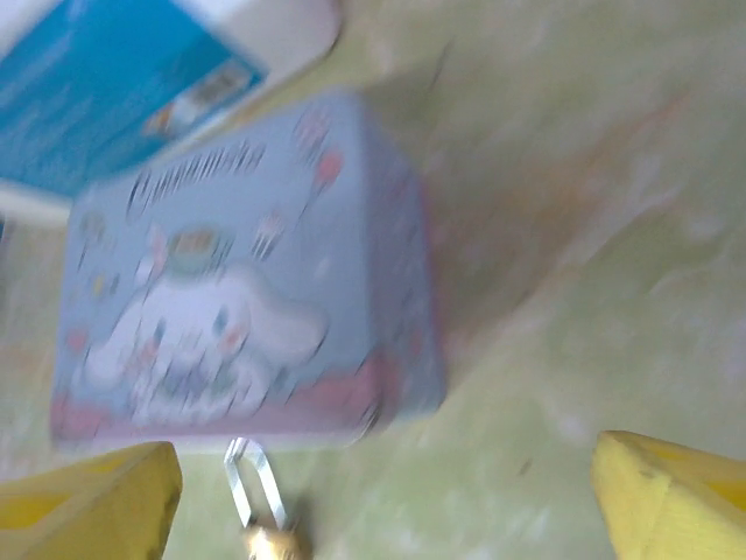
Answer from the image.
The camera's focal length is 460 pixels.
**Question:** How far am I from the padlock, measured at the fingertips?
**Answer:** 16.2 centimeters

